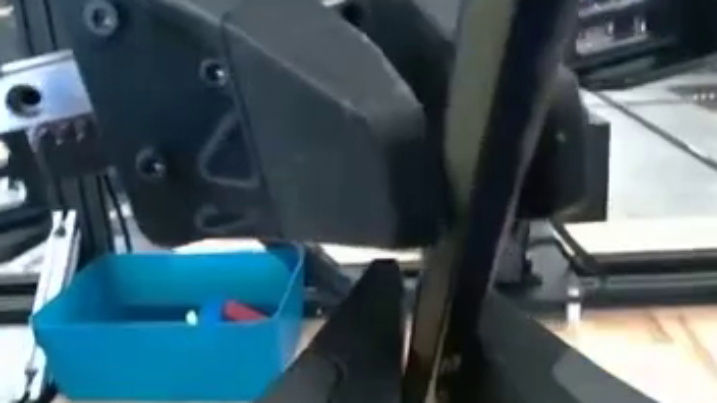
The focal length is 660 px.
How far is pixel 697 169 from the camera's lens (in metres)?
3.237

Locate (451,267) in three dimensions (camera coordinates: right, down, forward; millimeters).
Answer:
(10, 7, 72)

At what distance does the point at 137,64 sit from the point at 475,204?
0.064 m

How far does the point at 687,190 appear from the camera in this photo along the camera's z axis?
2.975m

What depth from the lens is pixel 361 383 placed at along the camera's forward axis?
0.066 metres

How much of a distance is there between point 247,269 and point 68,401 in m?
0.167

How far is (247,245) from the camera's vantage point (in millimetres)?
606

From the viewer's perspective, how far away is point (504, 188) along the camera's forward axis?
0.062 meters

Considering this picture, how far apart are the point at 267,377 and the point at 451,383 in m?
0.402

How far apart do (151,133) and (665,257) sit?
1.914 ft

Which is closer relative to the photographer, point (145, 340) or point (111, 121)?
point (111, 121)

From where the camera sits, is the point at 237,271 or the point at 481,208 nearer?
the point at 481,208

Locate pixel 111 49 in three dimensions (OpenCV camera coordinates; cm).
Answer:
(-3.8, -2.3, 10.1)

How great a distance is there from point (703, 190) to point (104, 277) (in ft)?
9.797

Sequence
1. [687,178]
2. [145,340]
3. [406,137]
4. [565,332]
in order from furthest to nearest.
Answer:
[687,178] → [565,332] → [145,340] → [406,137]

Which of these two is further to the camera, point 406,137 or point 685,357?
point 685,357

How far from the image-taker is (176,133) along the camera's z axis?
108 millimetres

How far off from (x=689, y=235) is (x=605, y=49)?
60.3 cm

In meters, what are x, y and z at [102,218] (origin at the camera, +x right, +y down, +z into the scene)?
(-0.221, 0.014, 0.573)

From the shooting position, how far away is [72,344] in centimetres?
47.2

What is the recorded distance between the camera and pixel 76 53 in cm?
10.1

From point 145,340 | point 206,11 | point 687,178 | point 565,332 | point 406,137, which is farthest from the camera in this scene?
point 687,178

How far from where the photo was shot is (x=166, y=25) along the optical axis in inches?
3.93
